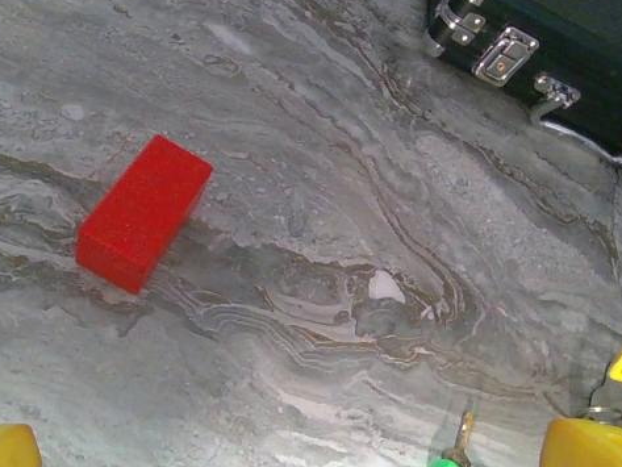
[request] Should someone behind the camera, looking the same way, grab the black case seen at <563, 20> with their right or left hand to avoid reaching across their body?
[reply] right
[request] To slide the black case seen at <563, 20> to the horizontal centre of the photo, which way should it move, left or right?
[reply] left
